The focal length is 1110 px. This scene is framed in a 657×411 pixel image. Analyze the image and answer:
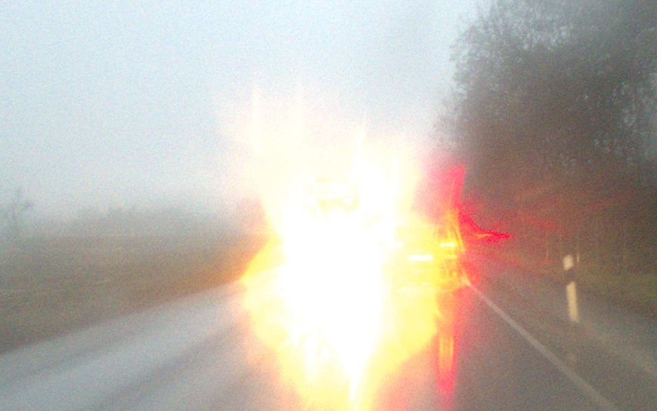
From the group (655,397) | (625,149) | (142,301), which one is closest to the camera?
(655,397)

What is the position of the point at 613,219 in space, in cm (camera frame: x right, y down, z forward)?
(1089, 49, 4176)

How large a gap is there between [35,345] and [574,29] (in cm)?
1210

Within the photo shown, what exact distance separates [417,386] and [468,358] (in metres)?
1.16

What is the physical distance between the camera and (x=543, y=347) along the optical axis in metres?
14.2

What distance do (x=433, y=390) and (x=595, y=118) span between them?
13.7 m

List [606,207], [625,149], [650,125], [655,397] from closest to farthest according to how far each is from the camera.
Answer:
[655,397], [650,125], [625,149], [606,207]

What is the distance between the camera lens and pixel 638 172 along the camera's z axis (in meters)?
35.2

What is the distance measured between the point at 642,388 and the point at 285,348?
17.3 feet

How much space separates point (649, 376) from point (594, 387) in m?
1.56

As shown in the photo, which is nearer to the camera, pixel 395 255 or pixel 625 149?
pixel 395 255

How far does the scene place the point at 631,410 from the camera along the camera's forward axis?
29.8ft

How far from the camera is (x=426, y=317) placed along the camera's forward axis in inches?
897

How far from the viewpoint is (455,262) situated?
22.6 m

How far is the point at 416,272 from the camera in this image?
74.3 feet

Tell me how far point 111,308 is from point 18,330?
5.42 m

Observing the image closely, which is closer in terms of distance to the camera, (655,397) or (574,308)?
(655,397)

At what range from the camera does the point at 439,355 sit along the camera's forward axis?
22606 millimetres

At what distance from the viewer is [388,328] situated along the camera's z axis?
74.2 feet

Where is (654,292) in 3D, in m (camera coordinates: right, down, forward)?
(7.79, 1.98, 26.00)

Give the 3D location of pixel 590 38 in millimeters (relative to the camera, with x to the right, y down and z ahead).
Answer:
(5206, -3181, 21778)

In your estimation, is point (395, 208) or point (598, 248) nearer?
point (395, 208)

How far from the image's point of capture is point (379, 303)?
22.6 meters
